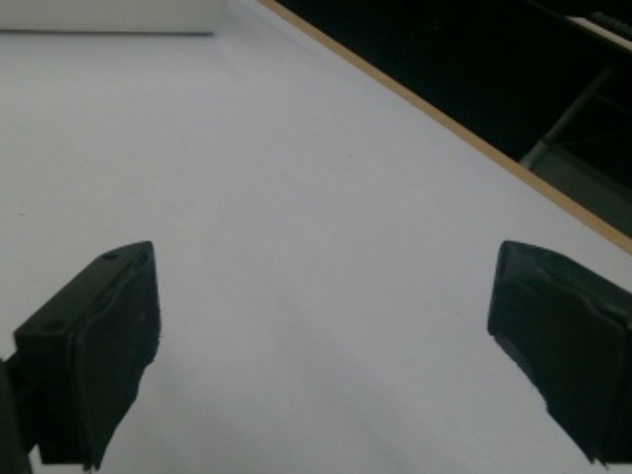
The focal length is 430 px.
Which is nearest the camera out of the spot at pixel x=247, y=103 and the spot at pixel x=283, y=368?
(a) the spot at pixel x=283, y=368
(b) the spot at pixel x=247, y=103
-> (a) the spot at pixel x=283, y=368
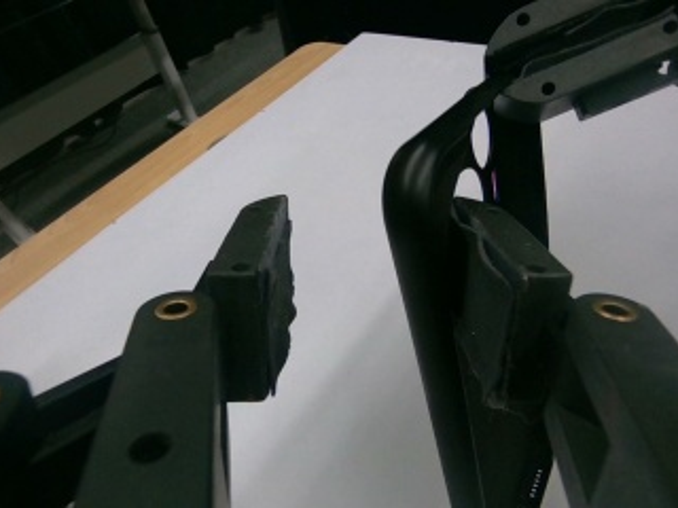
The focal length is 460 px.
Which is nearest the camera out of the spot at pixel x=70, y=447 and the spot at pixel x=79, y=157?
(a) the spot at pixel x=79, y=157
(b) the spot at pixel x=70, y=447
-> (b) the spot at pixel x=70, y=447
